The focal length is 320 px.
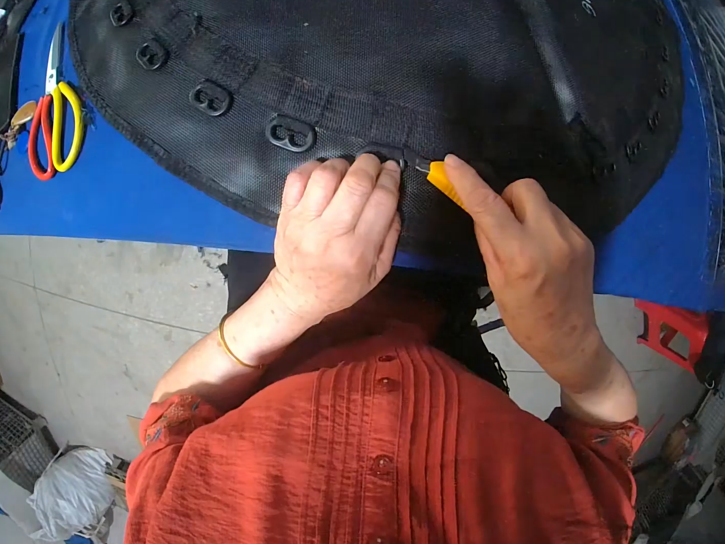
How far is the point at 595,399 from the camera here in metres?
0.216

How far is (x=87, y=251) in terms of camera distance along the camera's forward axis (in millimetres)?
906

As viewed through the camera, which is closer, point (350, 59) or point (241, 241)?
point (350, 59)

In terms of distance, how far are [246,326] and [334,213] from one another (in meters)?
0.135

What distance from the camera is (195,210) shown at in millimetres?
243

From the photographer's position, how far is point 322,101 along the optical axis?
225mm

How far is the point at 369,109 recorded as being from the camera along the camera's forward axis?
22.9 cm

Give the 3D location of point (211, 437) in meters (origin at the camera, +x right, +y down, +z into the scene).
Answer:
(-0.100, 0.113, 0.174)

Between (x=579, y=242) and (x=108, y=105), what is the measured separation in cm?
41.5

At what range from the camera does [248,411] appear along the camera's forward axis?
0.197 m

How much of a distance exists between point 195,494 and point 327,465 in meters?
0.091

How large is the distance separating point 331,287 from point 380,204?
0.231 ft

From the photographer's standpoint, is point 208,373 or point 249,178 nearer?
point 249,178

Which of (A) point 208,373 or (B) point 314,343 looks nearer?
(A) point 208,373

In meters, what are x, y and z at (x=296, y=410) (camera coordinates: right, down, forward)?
(-0.043, 0.094, 0.195)

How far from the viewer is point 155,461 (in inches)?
6.65

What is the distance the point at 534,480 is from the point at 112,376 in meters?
1.616

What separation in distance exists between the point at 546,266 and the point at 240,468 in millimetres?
228

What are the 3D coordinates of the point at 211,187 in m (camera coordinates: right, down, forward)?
(-0.128, -0.073, 0.240)

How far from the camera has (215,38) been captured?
195mm

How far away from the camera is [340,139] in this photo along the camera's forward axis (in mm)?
237
